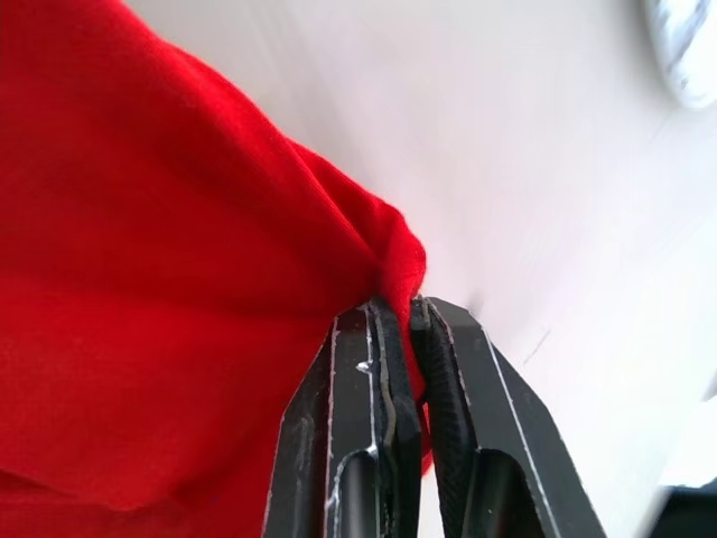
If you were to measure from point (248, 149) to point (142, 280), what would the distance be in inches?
1.32

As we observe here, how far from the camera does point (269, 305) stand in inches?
3.74

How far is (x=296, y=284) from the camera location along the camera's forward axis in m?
0.094

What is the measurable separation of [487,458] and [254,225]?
0.058 m

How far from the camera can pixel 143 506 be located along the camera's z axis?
0.090m

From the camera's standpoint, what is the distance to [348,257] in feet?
0.307

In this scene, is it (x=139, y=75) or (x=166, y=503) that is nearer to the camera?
(x=139, y=75)

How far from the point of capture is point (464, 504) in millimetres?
60

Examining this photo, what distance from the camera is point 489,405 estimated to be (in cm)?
6.2

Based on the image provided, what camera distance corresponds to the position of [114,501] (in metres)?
0.087

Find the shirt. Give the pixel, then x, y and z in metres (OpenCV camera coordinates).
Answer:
(168, 280), at (-0.038, 0.003, 0.088)

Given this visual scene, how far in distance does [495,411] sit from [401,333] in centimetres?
2.5

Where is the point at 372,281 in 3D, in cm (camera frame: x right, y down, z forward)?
(0.3, 0.3, 9.7)

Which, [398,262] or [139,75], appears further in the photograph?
[398,262]

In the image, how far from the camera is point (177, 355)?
0.296 feet

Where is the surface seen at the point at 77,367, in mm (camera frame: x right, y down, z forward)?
(-53, 19, 82)

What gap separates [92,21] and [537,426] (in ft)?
0.291
